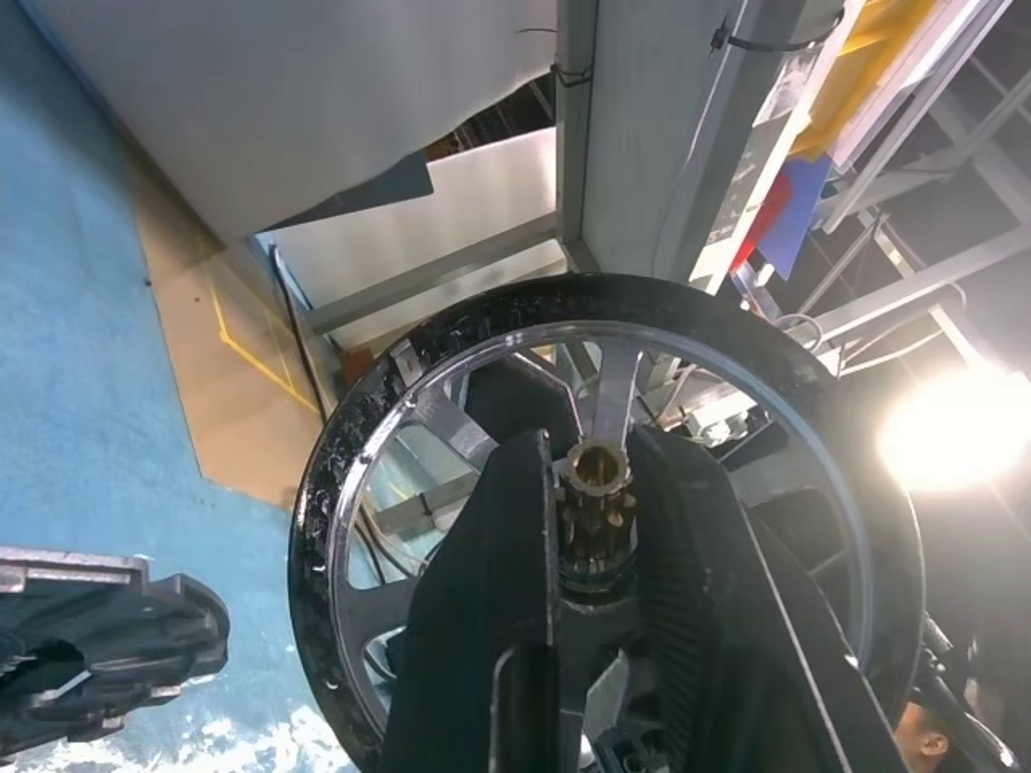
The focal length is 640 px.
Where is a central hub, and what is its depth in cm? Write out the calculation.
Pixel: (596, 503)
Edge pixels: (596, 440), (596, 578)
Apparent size = 578 - 440 = 138 px
Real size ≈ 2.0 cm
Distance from the camera = focal length × real size / apparent size = 640 × 2.0 / 138 = 9.3 cm
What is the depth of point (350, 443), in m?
0.111
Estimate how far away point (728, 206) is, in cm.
55.5
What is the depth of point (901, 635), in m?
0.098
